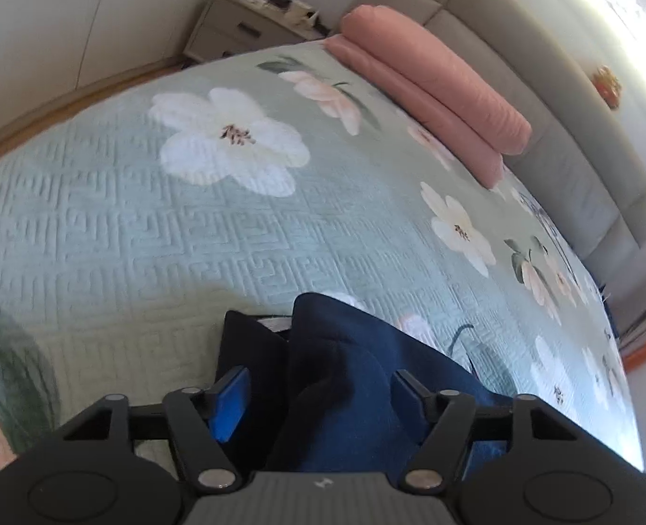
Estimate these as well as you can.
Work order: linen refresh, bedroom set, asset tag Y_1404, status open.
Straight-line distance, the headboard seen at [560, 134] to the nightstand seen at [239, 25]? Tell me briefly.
Best guess: 56.0 inches.

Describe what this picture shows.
A black gripper is at a dark navy piece of fabric on a bed with a pale floral cover, with pink rolled bedding near a padded headboard.

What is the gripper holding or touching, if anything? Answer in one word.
Fabric

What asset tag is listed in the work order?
Y_1404

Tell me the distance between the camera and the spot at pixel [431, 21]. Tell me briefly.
It's roughly 43.9 inches from the lens.

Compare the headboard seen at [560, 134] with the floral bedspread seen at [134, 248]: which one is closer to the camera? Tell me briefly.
The floral bedspread is in front.

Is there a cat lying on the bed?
No, there is no cat on the bed.

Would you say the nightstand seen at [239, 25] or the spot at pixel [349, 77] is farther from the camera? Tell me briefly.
Looks like the nightstand seen at [239, 25].

